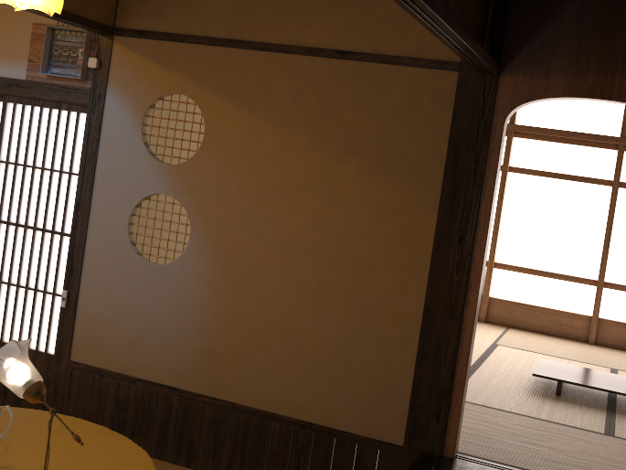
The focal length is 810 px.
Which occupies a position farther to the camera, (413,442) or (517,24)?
(413,442)

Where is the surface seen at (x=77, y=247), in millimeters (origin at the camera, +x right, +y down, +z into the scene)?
(-1440, 72, 5065)

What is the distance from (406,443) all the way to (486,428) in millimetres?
741

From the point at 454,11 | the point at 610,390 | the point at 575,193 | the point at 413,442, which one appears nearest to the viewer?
the point at 454,11

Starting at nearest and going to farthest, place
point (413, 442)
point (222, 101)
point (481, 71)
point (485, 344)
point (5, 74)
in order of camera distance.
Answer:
point (481, 71), point (413, 442), point (222, 101), point (5, 74), point (485, 344)

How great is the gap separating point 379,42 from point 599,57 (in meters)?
1.15

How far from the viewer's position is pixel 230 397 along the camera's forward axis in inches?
186

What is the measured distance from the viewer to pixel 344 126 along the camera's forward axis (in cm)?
441

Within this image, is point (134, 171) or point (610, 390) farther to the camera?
point (610, 390)

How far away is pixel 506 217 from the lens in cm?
1222

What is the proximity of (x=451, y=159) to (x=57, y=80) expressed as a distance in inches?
100

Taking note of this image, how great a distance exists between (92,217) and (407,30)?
87.5 inches

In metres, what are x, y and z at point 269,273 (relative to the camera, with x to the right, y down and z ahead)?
(-0.24, 0.22, 4.61)

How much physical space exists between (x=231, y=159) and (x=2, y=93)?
1703 millimetres

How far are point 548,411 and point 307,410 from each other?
5.96 feet

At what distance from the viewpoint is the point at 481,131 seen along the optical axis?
4.13 meters

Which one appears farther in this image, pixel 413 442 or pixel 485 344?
pixel 485 344

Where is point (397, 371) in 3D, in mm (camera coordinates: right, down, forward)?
(455, 726, 4350)

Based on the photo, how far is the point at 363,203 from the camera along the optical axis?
4383 millimetres

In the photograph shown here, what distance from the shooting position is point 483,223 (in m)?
4.15

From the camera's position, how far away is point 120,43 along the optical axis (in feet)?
16.1

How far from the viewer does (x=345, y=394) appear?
14.6 ft

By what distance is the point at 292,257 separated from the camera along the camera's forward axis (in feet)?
14.9
